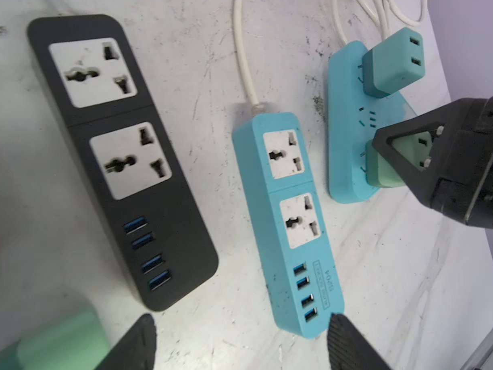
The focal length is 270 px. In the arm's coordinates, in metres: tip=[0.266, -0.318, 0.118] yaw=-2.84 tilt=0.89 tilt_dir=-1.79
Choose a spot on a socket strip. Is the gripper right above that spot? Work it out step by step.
Socket strip: pixel (101, 102)
Going straight down, the gripper lands at: (178, 305)
Error right in the picture ≈ -0.050 m
Error up in the picture ≈ 0.101 m
Picture right, in the arm's axes = (cos(yaw), sin(yaw)) = (cos(-2.84), sin(-2.84)) = (-0.955, -0.297)
Picture up, in the arm's axes = (-sin(yaw), cos(yaw)) = (0.297, -0.955)
Move = error right × picture right + error up × picture up = -0.050 × (-0.955, -0.297) + 0.101 × (0.297, -0.955) = (0.078, -0.082) m
Goal = tip + move = (0.266, -0.318) + (0.078, -0.082) = (0.344, -0.400) m
Distance to move = √(0.078² + (-0.082)²) = 0.113 m
Lined up (within 0.02 m)? 0.113 ≥ 0.02, so no
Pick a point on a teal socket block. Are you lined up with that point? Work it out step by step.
Teal socket block: pixel (394, 62)
Going straight down, the gripper lands at: (178, 305)
Error right in the picture ≈ 0.160 m
Error up in the picture ≈ 0.173 m
Picture right, in the arm's axes = (cos(yaw), sin(yaw)) = (cos(-2.84), sin(-2.84)) = (-0.955, -0.297)
Picture up, in the arm's axes = (-sin(yaw), cos(yaw)) = (0.297, -0.955)
Move = error right × picture right + error up × picture up = 0.160 × (-0.955, -0.297) + 0.173 × (0.297, -0.955) = (-0.101, -0.213) m
Goal = tip + move = (0.266, -0.318) + (-0.101, -0.213) = (0.165, -0.531) m
Distance to move = √((-0.101)² + (-0.213)²) = 0.236 m
Lined up (within 0.02 m)? 0.236 ≥ 0.02, so no
